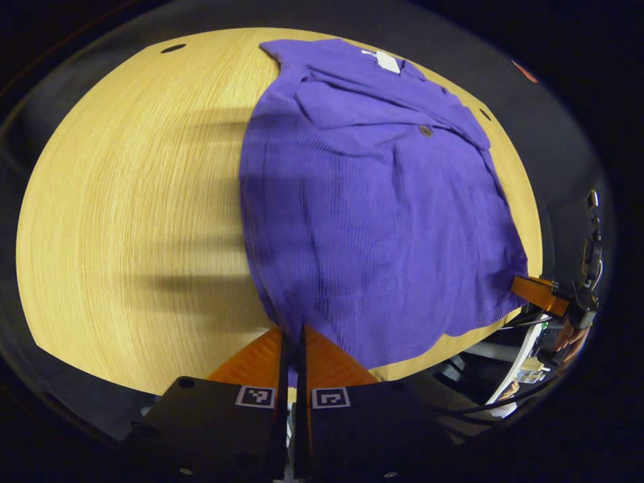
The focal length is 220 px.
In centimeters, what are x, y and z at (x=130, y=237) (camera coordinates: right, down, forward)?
(-16.9, -0.5, 13.5)

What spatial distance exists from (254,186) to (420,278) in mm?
197

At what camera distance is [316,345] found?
0.118 metres

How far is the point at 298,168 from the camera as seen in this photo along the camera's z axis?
18.3 cm

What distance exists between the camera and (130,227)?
13.5 cm

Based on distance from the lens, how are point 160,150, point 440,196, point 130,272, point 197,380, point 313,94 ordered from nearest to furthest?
point 197,380, point 130,272, point 160,150, point 313,94, point 440,196

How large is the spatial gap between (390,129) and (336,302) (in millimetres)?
232

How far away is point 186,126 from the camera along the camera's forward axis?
0.161 m

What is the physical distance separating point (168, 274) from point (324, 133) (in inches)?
8.29

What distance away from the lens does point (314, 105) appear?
0.194 metres

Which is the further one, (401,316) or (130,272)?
(401,316)

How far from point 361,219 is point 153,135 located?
0.240 metres

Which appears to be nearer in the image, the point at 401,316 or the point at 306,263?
the point at 306,263

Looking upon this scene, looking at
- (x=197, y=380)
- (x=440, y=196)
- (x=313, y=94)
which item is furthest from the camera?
(x=440, y=196)

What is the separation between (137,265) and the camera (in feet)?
0.440

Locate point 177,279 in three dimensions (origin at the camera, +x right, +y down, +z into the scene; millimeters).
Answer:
(-119, 36, 146)

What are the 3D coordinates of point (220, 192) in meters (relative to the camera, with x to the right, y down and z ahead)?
(-0.086, -0.050, 0.166)

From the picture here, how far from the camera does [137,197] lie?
140 millimetres

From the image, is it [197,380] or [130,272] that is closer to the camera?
[197,380]

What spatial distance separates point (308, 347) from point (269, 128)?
21.6 centimetres

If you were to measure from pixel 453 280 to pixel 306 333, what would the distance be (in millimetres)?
200

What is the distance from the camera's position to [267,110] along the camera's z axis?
0.606 ft

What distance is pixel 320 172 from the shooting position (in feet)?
0.616
